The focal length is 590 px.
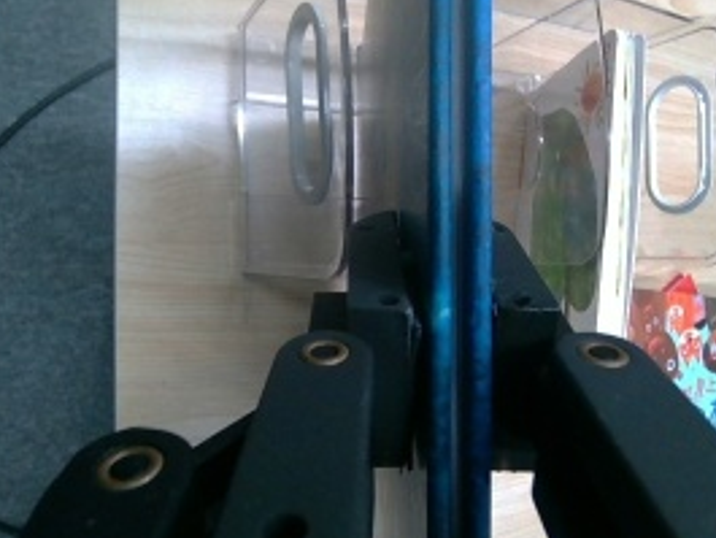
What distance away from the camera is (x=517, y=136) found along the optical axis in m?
0.42

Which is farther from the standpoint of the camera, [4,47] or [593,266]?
[4,47]

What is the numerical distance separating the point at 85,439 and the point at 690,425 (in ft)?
3.25

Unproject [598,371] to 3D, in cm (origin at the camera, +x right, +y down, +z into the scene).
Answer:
(2.9, 1.2, 7.0)

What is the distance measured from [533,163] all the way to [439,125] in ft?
1.13

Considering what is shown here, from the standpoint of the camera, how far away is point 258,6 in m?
0.30

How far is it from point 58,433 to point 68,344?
13.4cm

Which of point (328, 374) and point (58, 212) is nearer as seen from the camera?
point (328, 374)

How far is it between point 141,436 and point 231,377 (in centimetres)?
29.0

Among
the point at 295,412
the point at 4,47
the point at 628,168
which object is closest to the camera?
the point at 295,412

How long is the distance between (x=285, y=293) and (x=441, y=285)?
0.29 metres

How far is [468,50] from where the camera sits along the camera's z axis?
7.4 centimetres

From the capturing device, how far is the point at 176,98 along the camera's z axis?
0.33 metres

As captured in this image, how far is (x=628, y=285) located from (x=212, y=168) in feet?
0.78

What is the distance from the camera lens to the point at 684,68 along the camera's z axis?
0.34 metres

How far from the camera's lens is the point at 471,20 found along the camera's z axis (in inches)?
2.90

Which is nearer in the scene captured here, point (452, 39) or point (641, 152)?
point (452, 39)

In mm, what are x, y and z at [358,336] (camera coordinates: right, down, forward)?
(0, 9, 80)

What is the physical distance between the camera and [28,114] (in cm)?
86.4

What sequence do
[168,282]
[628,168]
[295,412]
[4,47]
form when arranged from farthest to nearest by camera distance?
[4,47] > [168,282] > [628,168] > [295,412]

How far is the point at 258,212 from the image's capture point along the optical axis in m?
0.35

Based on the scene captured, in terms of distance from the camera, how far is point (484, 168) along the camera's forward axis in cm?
7.5

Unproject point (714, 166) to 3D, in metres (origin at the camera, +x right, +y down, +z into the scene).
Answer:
(0.203, -0.059, 0.327)
